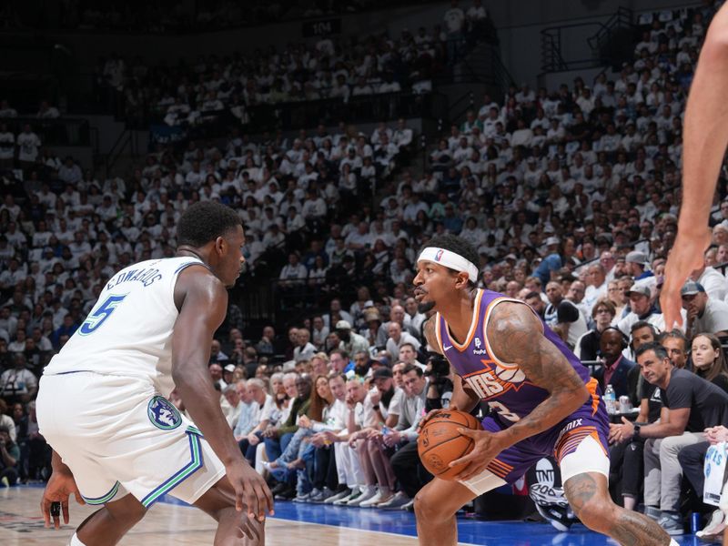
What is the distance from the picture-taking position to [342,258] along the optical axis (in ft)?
55.2

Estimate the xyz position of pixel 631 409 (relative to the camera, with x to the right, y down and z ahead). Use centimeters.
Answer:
(212, 109, 789)

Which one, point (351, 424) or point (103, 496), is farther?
point (351, 424)

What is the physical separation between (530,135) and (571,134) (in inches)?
27.8

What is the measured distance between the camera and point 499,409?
4812mm

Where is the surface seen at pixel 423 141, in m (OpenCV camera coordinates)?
(1.21, -2.67, 20.23)

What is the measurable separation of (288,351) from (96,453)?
38.8 feet

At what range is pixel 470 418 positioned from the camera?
14.9 ft

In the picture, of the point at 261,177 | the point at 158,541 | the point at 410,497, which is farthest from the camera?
the point at 261,177

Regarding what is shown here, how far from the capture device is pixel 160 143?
23.2m

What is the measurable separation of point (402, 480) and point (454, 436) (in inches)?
194

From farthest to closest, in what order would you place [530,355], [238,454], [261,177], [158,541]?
[261,177] > [158,541] > [530,355] > [238,454]

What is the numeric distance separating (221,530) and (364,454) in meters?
6.51

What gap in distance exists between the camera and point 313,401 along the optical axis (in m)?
10.7

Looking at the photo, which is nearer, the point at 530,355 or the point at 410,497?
the point at 530,355

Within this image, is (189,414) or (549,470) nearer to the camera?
(189,414)

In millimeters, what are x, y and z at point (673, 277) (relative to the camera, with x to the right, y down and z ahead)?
(489, 6, 1570)

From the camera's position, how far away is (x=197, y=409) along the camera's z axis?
318 cm

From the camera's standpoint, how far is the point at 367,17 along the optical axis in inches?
945

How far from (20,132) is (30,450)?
1080 cm

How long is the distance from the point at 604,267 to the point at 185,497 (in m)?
8.57

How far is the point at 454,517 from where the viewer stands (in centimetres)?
476

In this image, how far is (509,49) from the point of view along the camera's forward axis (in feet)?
71.5
